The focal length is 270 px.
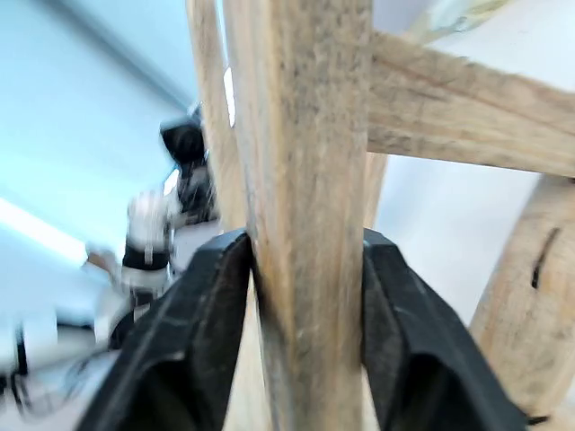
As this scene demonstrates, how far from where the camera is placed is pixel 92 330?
36.0 centimetres

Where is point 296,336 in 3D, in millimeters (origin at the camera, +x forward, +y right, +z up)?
(69, 1, -28)

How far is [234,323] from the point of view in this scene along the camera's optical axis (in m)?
0.07

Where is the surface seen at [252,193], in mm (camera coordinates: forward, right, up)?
(74, -11, 9)

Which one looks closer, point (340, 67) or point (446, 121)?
point (340, 67)

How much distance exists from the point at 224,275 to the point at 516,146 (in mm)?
108

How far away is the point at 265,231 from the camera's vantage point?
0.07m

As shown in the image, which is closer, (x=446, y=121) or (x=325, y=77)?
(x=325, y=77)

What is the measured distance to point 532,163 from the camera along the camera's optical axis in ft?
0.34

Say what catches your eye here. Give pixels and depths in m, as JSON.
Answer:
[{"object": "crossbar", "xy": [467, 117], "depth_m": 0.084}]

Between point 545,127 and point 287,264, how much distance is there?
10.7cm

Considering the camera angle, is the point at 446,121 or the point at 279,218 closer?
the point at 279,218

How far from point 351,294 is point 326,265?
1.1 cm

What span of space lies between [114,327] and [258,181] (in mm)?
403

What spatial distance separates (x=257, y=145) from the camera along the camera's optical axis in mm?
67

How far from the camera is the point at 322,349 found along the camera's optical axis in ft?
0.24

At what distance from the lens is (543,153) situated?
0.10m

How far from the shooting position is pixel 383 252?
71 mm
